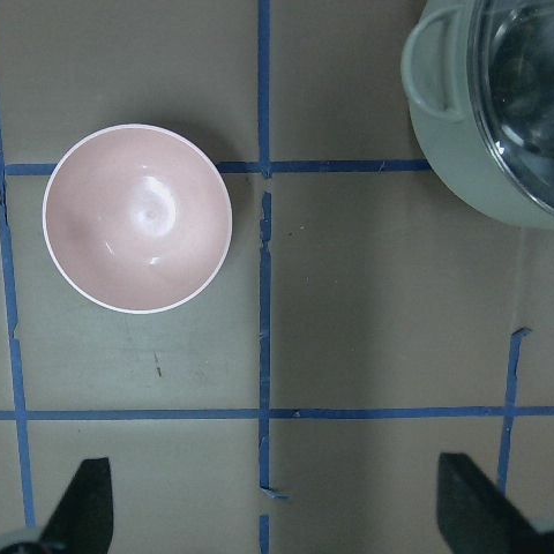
The move that takes the tool tip to the pink bowl at pixel (x=137, y=210), in its own frame, is 9.7 cm left, 8.2 cm up and 32.9 cm forward.
For the fingertips to be even with the lid at pixel (x=532, y=46), the arm must advance 28.2 cm.
In the left-right direction, the lid at pixel (x=532, y=46) is displaced from the claw by 22.2 cm right.
In my own camera frame, to point at the lid at pixel (x=532, y=46) I have to go up.
